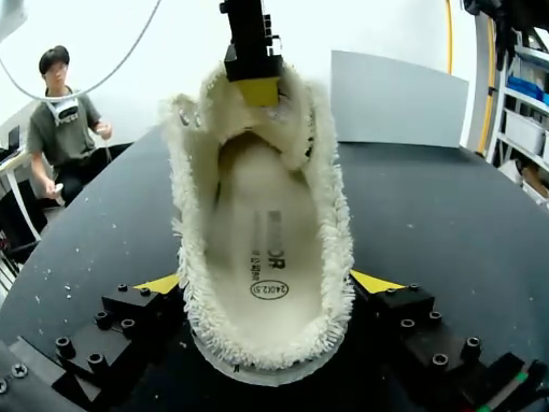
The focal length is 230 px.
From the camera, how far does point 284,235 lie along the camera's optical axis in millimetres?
124

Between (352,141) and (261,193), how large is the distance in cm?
24.8

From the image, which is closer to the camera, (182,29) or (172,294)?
(172,294)

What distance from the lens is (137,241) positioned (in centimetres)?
15.7

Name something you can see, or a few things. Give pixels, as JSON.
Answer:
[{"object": "tongue", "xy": [249, 117]}]

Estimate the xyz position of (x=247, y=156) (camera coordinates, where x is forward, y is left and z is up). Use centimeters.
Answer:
(15.2, 1.9, 3.4)

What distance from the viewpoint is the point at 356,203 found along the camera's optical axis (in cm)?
19.4

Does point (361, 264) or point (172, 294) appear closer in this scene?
point (172, 294)

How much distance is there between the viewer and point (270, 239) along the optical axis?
4.87 inches

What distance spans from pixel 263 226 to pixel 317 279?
0.148 ft

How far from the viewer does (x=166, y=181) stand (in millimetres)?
241

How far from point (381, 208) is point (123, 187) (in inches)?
11.21

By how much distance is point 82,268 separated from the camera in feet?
0.417

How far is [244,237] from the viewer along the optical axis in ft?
0.410

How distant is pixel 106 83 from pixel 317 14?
150.1cm

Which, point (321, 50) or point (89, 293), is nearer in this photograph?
point (89, 293)

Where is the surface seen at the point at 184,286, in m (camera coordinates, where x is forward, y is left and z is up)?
(0.075, 0.033, -0.030)

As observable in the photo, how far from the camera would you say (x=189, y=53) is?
43.40 inches
